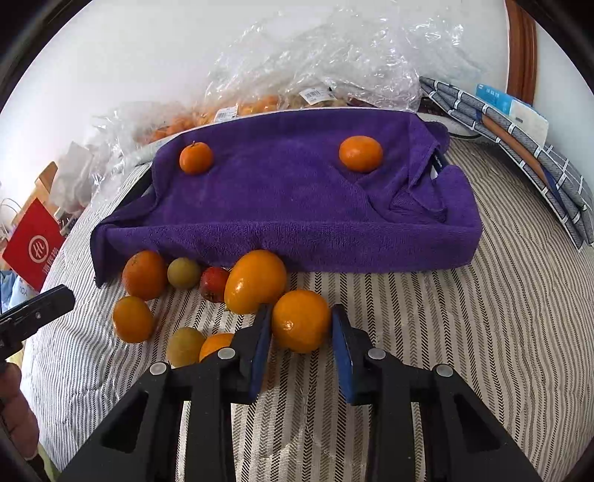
Depth to pixel x=330, y=274, please. In inches, please. Use a full sentence.

Pixel x=330, y=274 appears at a camera distance of 5.7 inches.

Where along the depth axis is pixel x=198, y=409, counting from the camera? In inches, please. Use a full sentence.

From the viewpoint of this photo, pixel x=198, y=409 is 1.9 inches away.

Who is nearer to the camera, pixel x=179, y=357 or pixel x=412, y=92? Use a full sentence.

Of pixel x=179, y=357 and pixel x=412, y=92, nearest the camera position is pixel x=179, y=357.

